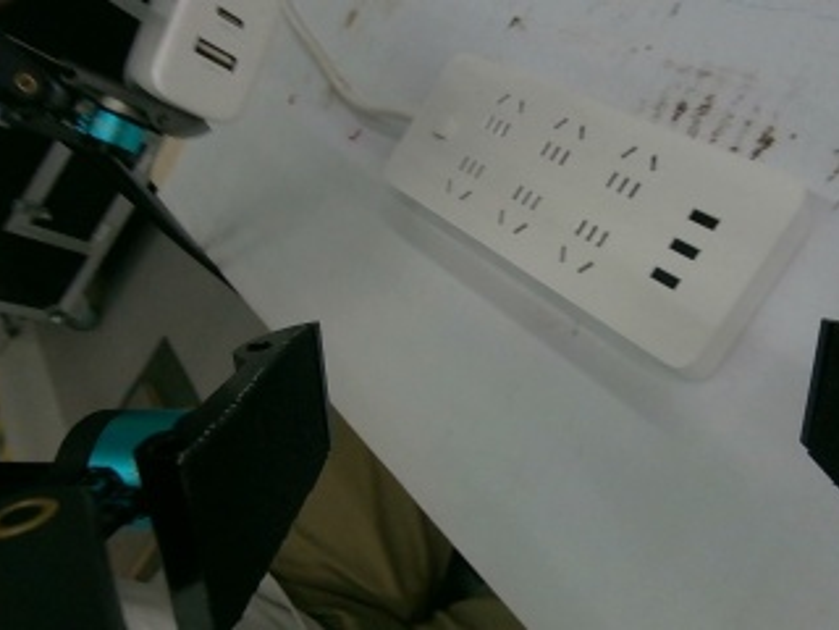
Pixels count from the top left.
The physical width of the power strip at (654,227) comes out to 8cm.
When the white UGREEN plug adapter at (197,45) and the power strip at (654,227) are compared by distance to the camera, the closer is the white UGREEN plug adapter.
